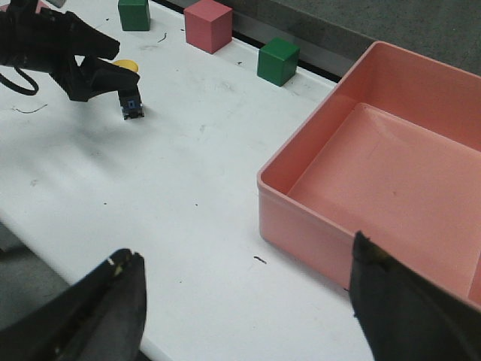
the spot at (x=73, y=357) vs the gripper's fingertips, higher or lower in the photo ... lower
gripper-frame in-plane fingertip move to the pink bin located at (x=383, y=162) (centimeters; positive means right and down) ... [+19, +9]
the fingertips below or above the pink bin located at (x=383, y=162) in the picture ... below
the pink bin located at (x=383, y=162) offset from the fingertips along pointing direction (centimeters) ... 38
